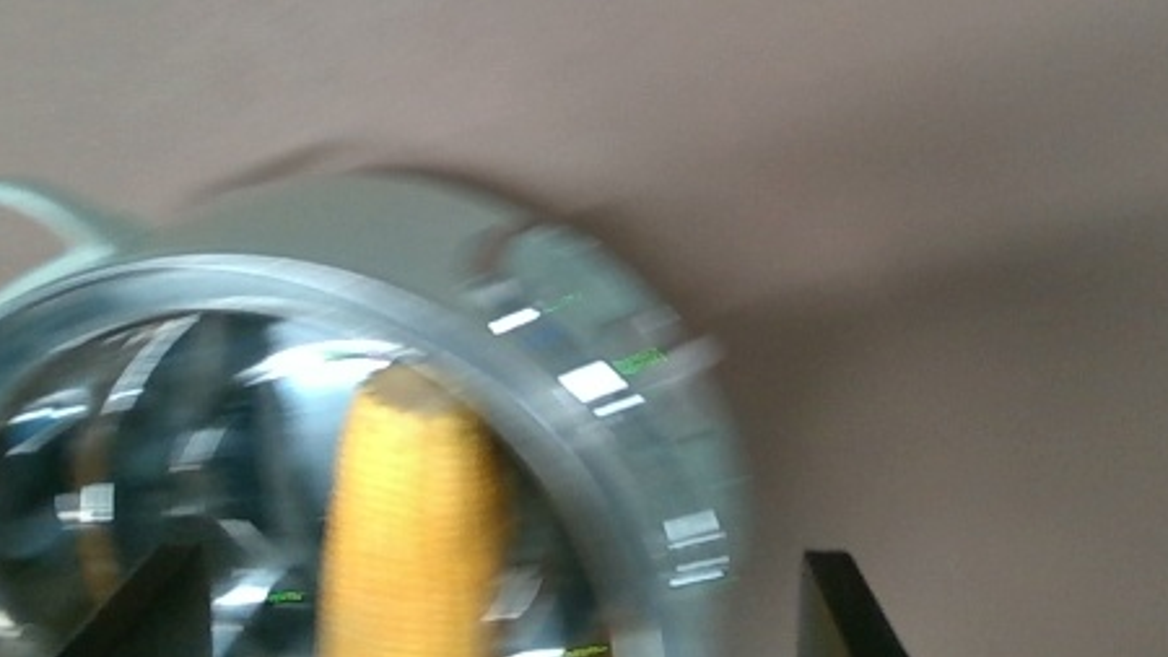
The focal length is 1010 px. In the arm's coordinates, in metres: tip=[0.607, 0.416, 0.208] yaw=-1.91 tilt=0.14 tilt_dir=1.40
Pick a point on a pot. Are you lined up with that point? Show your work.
Pot: pixel (637, 403)
Going straight down, the gripper lands at: (582, 397)
Error right in the image ≈ 0.012 m
Error up in the image ≈ -0.010 m
Image right, in the arm's axes = (cos(yaw), sin(yaw)) = (cos(-1.91), sin(-1.91)) = (-0.333, -0.943)
Image up, in the arm's axes = (-sin(yaw), cos(yaw)) = (0.943, -0.333)
Move = error right * image right + error up * image up = 0.012 * (-0.333, -0.943) + (-0.010) * (0.943, -0.333) = (-0.013, -0.008) m
New position = tip + move = (0.607, 0.416) + (-0.013, -0.008) = (0.594, 0.408) m
Length of the move = sqrt((-0.013)^2 + (-0.008)^2) = 0.015 m
Lined up (within 0.02 m)? 0.015 < 0.02, so yes
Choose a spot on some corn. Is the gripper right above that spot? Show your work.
Corn: pixel (408, 585)
Going straight down, the gripper lands at: (582, 397)
Error right in the image ≈ -0.048 m
Error up in the image ≈ -0.054 m
Image right, in the arm's axes = (cos(yaw), sin(yaw)) = (cos(-1.91), sin(-1.91)) = (-0.333, -0.943)
Image up, in the arm's axes = (-sin(yaw), cos(yaw)) = (0.943, -0.333)
Move = error right * image right + error up * image up = -0.048 * (-0.333, -0.943) + (-0.054) * (0.943, -0.333) = (-0.035, 0.063) m
New position = tip + move = (0.607, 0.416) + (-0.035, 0.063) = (0.572, 0.479) m
Length of the move = sqrt((-0.035)^2 + 0.063^2) = 0.072 m
Lined up (within 0.02 m)? 0.072 >= 0.02, so no
